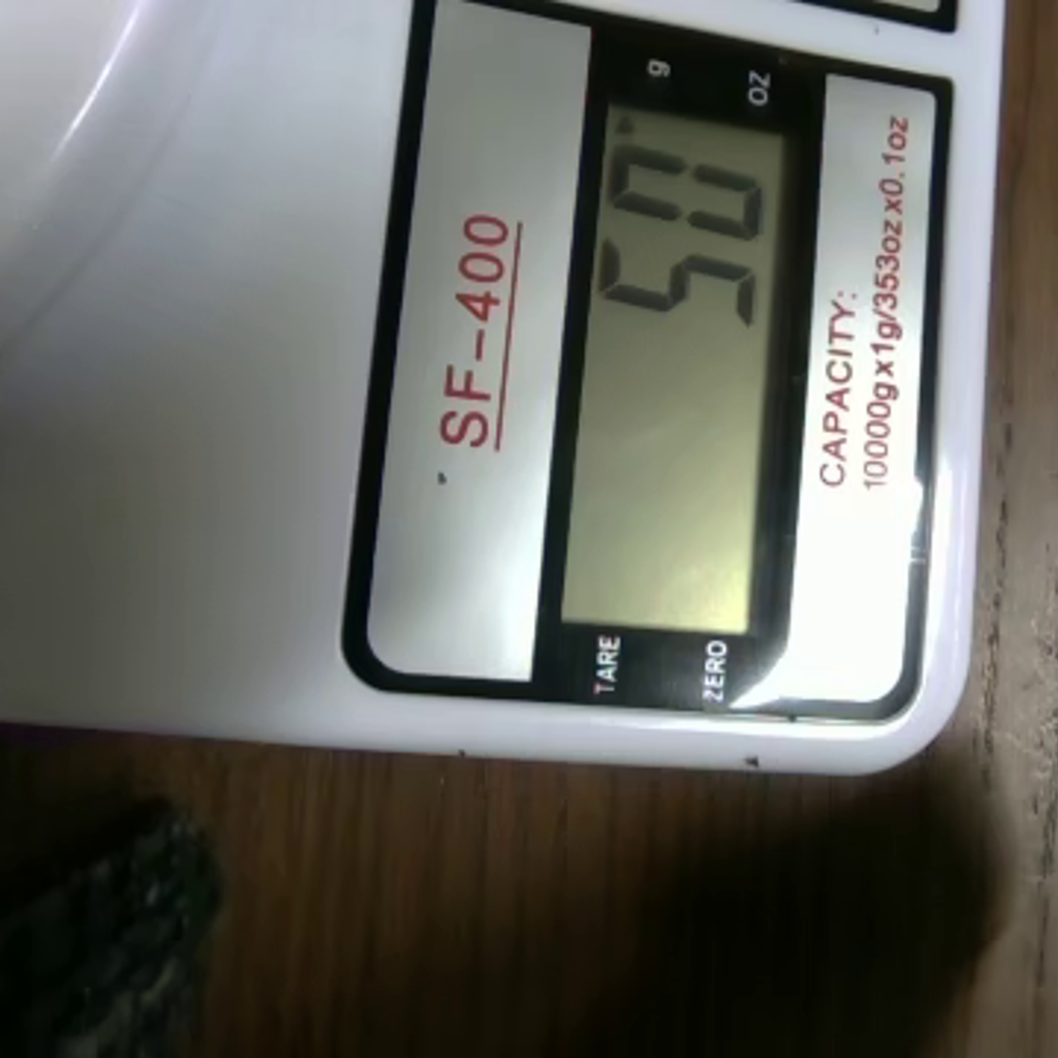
- If the wrist turned the camera away from the display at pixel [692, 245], would it be turning left or right?
- Left.
- Would the centre of the photo get closer to the display if the display were nudged slightly leftward?
- Yes.
